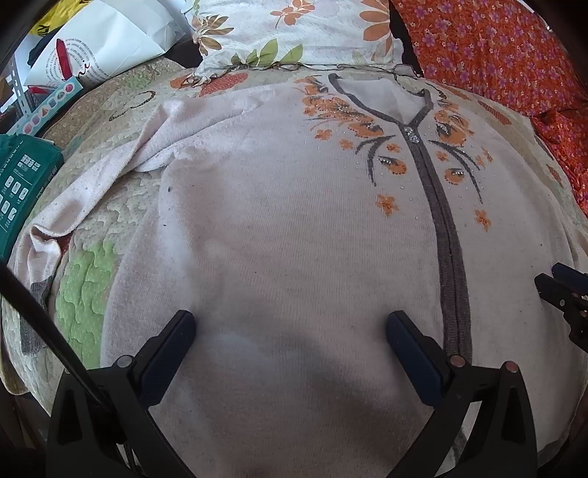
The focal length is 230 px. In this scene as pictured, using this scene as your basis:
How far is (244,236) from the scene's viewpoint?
0.440 ft

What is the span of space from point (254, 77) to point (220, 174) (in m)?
0.26

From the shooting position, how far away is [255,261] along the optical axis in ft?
0.41

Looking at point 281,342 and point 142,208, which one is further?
point 142,208

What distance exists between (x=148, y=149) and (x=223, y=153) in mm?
79

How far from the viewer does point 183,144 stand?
18.0 centimetres

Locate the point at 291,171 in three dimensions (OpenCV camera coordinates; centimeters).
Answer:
(0.1, -5.6, 16.3)

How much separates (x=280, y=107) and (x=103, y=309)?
0.841 ft

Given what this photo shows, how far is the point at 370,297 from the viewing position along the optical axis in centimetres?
10.8

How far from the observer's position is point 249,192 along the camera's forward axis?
0.507 ft

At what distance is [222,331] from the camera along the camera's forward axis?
0.10 meters

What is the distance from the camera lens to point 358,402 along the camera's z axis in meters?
0.08

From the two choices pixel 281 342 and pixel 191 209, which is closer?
pixel 281 342

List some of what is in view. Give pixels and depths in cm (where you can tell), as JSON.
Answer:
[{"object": "floral pillow", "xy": [294, 32]}, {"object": "white bag", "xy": [100, 47]}, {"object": "green box", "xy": [17, 184]}, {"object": "pale pink cardigan", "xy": [287, 227], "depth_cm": 13.6}]

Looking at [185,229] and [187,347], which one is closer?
[187,347]

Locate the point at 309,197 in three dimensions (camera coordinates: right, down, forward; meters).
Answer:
(0.012, -0.032, 0.147)

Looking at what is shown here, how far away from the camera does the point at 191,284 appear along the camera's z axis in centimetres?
11.5

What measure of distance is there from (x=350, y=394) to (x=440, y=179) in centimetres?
16.9
